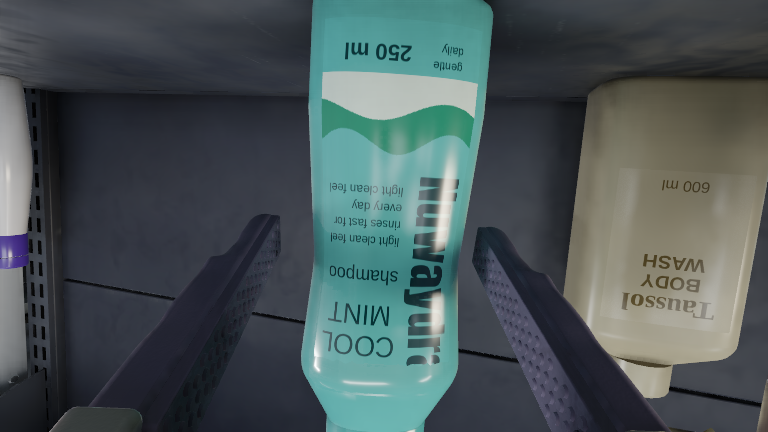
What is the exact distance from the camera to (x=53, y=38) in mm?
219

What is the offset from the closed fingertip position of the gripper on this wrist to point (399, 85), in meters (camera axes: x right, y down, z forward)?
(0.007, -0.052, -0.039)

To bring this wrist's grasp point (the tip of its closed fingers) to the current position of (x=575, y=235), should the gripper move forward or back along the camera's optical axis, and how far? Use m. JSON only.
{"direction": "forward", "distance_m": 0.091}

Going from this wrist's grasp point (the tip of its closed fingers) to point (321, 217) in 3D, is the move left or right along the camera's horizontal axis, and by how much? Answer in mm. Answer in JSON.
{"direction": "left", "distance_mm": 20}

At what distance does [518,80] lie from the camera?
0.25 metres

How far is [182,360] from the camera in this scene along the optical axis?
3.35 inches

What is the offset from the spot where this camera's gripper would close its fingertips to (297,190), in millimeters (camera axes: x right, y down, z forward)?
(-78, -33, 204)

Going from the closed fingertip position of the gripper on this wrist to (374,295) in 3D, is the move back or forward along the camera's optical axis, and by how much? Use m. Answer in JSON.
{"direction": "back", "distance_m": 0.029}

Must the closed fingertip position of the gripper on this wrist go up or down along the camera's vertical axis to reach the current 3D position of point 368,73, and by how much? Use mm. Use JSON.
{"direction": "up", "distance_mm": 55}

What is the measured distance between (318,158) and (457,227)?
0.179ft

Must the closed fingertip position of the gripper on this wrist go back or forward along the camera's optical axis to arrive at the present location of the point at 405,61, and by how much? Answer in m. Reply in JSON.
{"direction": "back", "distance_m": 0.040}

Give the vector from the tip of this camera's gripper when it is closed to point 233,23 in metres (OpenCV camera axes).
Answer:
(-0.064, -0.094, 0.007)

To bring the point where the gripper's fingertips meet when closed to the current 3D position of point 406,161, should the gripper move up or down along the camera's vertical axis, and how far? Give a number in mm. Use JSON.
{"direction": "up", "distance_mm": 28}

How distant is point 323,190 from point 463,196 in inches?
1.93

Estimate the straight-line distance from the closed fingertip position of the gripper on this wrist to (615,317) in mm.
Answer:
155

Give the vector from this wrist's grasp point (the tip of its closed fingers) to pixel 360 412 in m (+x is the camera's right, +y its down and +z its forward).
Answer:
(-0.006, 0.063, -0.021)

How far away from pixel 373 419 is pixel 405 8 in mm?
143

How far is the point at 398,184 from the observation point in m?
0.13

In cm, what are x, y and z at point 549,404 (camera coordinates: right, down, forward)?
(4.0, 4.6, 9.7)

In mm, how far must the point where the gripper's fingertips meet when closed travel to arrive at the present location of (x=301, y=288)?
234
